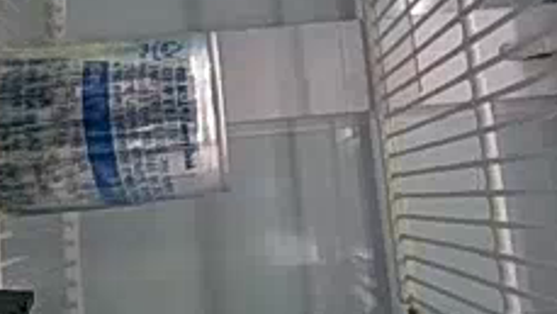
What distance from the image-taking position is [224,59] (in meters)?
0.470

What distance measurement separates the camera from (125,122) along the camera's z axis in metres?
0.144

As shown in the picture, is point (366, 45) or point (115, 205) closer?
point (115, 205)

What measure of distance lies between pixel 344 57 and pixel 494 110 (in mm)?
147

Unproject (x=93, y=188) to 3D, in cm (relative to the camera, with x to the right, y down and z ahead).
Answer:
(-5.4, 0.9, 14.9)

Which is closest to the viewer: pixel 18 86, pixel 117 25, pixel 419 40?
pixel 18 86

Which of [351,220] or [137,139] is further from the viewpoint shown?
[351,220]

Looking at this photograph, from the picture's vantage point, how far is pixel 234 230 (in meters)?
0.468

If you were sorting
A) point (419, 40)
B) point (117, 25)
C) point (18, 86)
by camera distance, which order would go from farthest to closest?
point (117, 25) → point (419, 40) → point (18, 86)

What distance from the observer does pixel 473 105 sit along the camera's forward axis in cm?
31.1

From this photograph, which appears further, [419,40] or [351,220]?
[351,220]

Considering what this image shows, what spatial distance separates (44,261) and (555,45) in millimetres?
474

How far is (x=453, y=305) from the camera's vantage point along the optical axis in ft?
1.480

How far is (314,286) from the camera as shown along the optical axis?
18.56 inches

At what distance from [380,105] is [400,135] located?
0.042 meters

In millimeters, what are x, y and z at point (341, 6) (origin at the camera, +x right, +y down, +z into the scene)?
(58, -142, 499)

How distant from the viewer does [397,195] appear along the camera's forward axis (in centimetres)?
45.4

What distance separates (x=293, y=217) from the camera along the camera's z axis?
47.5cm

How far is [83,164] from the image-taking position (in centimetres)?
14.4

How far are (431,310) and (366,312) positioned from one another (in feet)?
0.248

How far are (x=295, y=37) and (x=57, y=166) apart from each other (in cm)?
36.0

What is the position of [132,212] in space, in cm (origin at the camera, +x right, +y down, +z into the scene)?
(-12.9, 4.9, 45.8)

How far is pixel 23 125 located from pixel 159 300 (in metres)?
0.343
